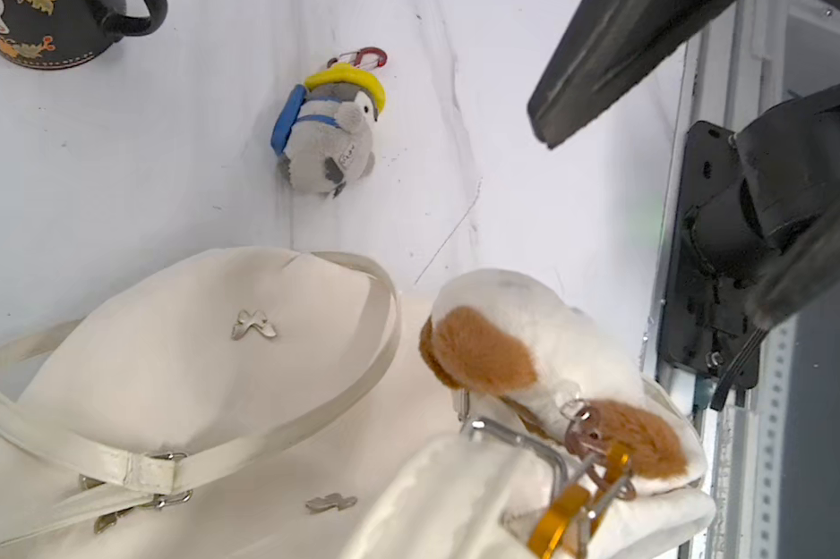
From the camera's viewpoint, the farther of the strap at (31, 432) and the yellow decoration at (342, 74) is the yellow decoration.
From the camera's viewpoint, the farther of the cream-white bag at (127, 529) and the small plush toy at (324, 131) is the small plush toy.
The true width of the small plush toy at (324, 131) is 62 millimetres.
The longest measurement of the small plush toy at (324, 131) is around 89 millimetres.
